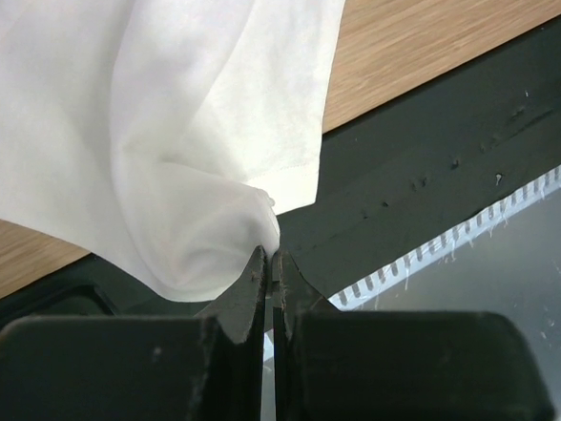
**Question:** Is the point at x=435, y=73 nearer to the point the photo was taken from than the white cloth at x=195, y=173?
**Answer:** no

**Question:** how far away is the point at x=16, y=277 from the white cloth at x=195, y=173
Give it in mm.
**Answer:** 106 mm

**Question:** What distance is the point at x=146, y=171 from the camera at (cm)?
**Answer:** 17.6 cm

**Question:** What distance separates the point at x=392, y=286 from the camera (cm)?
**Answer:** 27.4 cm

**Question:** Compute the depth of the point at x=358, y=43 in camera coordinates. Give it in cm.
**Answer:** 20.2 cm

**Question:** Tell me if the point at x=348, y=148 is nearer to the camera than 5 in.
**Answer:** no

